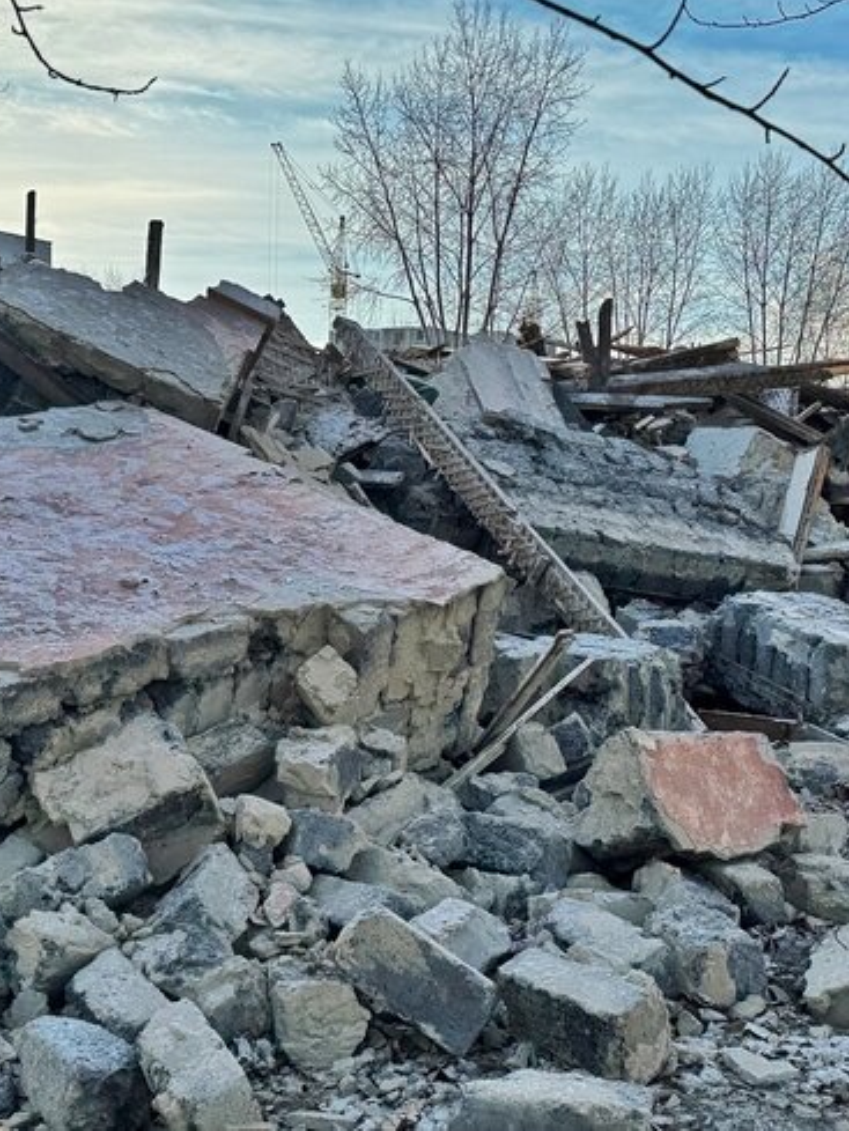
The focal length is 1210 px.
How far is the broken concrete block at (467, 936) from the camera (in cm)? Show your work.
Endpoints: (432, 906), (504, 957)
Physical size ≈ 19.6 cm
Apparent size = sqrt((504 - 432)^2 + (957 - 906)^2) = 88 px
Distance from the camera = focal length * physical size / apparent size = 1210 * 19.6 / 88 = 269.5 cm
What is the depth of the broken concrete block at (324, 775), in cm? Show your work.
Endpoints: (274, 769), (363, 769)
Physical size ≈ 24.3 cm
Apparent size = 363 - 274 = 89 px
Distance from the camera = focal length * physical size / apparent size = 1210 * 24.3 / 89 = 330.4 cm
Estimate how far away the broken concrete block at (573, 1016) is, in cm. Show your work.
Endpoints: (497, 993), (671, 1034)
Physical size ≈ 36.6 cm
Apparent size = sqrt((671 - 497)^2 + (1034 - 993)^2) = 179 px
Distance from the camera = focal length * physical size / apparent size = 1210 * 36.6 / 179 = 247.4 cm
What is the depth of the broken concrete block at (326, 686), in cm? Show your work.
Endpoints: (326, 645), (326, 726)
Physical size ≈ 24.1 cm
Apparent size = 726 - 645 = 81 px
Distance from the camera = focal length * physical size / apparent size = 1210 * 24.1 / 81 = 360.0 cm
